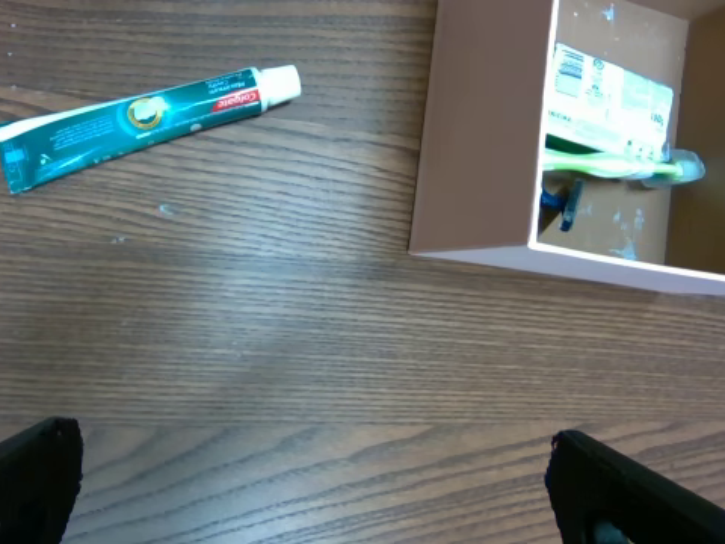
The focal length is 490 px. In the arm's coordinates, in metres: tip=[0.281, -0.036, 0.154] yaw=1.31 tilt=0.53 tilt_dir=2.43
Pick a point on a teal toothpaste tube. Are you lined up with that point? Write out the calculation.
Teal toothpaste tube: at (53, 144)
Spot straight below the gripper: (230, 341)
Gap right in the image: about -0.083 m
Gap up in the image: about 0.094 m
Image right, in the arm's axes = (cos(yaw), sin(yaw)) = (cos(1.31), sin(1.31)) = (0.258, 0.966)
Image up, in the arm's axes = (-sin(yaw), cos(yaw)) = (-0.966, 0.258)
Move = gap right * image right + gap up * image up = -0.083 * (0.258, 0.966) + 0.094 * (-0.966, 0.258) = (-0.112, -0.056) m
New position = tip + move = (0.281, -0.036) + (-0.112, -0.056) = (0.169, -0.092) m
Distance to move = sqrt((-0.112)^2 + (-0.056)^2) = 0.125 m
Lined up (within 0.02 m)? 0.125 >= 0.02, so no
